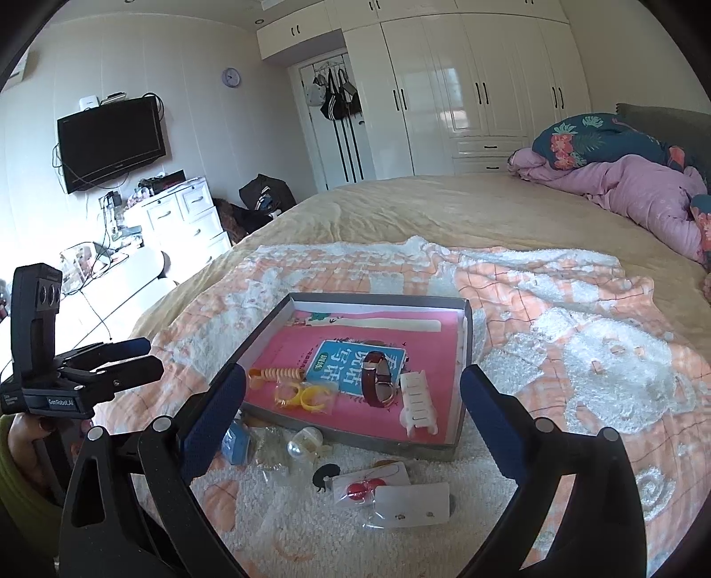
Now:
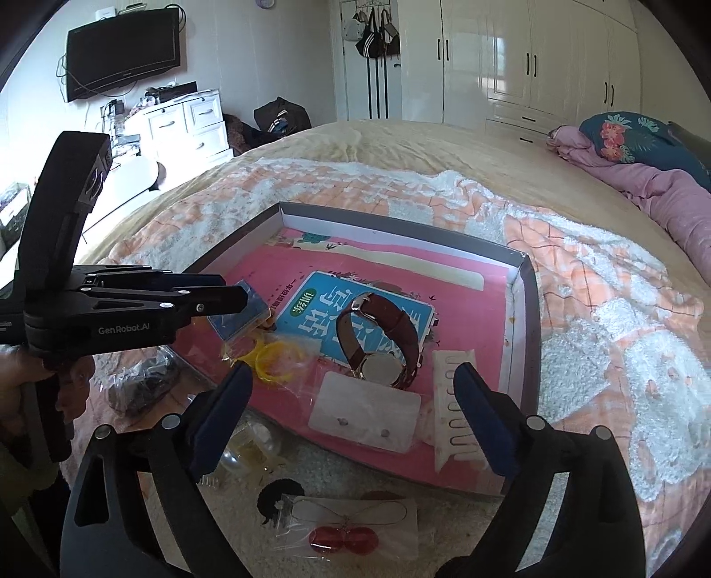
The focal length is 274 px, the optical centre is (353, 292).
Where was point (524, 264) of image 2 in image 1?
[466, 308]
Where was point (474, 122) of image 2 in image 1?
[442, 163]
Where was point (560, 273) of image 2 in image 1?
[502, 303]
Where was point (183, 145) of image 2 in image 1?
[181, 233]
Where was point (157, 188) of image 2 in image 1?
[164, 275]
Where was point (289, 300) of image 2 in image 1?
[311, 362]
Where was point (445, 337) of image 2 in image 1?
[414, 367]
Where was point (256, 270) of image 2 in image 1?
[284, 345]
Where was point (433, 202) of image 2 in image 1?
[403, 268]
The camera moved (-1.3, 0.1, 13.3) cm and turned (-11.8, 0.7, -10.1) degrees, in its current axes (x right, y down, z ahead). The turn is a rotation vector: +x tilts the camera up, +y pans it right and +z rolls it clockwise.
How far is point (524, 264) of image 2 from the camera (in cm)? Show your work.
In image 1: (466, 308)
Lens distortion: too large to triangulate
Depth by eye: about 23.2 cm
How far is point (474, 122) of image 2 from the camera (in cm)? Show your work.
In image 1: (442, 163)
Lens distortion: too large to triangulate
Depth by eye: about 192.9 cm
